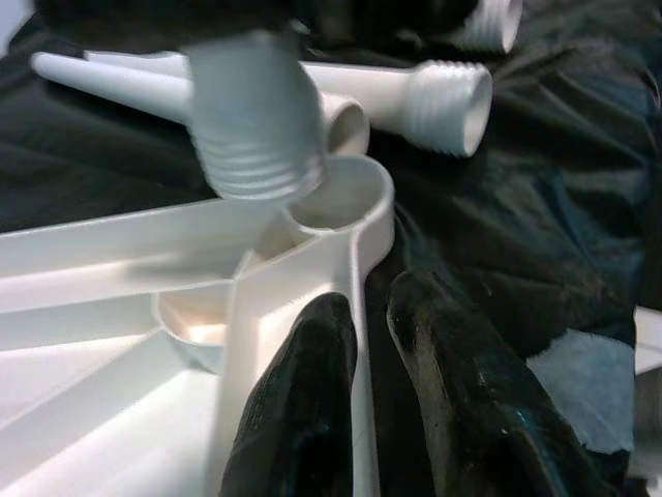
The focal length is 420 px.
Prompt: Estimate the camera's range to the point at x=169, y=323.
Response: 153 millimeters

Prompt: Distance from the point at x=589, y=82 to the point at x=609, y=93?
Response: 13 millimeters

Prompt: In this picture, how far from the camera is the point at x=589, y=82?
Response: 222 millimeters

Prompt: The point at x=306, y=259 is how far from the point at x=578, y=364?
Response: 96 millimeters

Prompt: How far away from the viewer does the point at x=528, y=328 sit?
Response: 142 millimeters

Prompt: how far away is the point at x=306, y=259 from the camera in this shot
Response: 154 millimeters

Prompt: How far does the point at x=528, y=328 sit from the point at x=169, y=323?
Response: 127 millimeters

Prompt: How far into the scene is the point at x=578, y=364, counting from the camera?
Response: 131 millimeters

